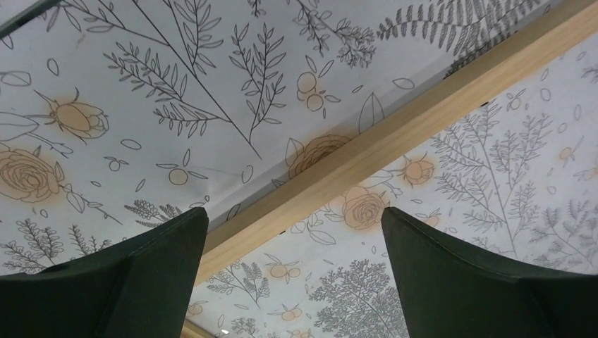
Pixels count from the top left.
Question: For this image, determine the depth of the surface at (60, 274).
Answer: Close to 0.063 metres.

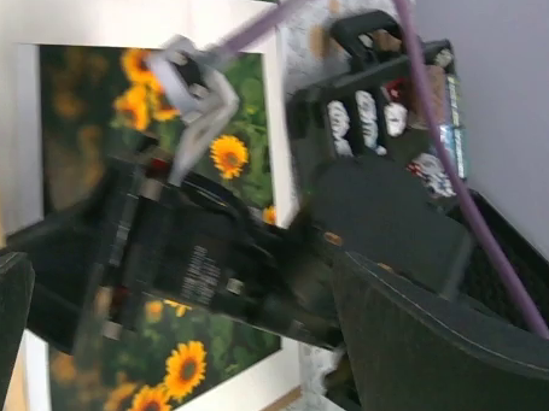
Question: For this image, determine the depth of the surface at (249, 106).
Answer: Close to 0.499 metres.

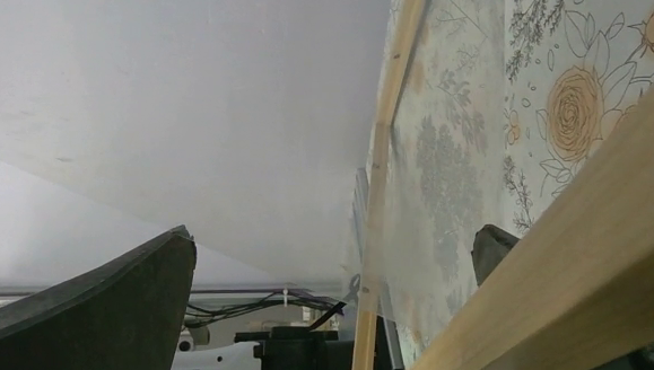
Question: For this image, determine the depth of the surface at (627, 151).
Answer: Close to 0.063 metres.

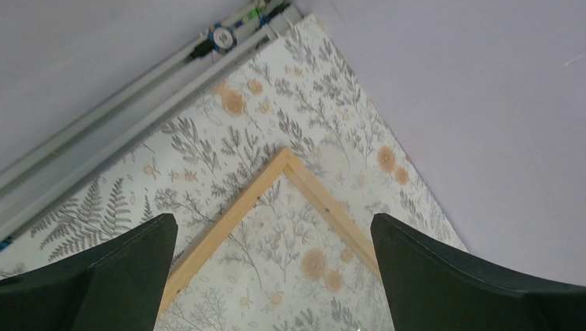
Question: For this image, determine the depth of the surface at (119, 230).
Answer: Close to 0.313 metres.

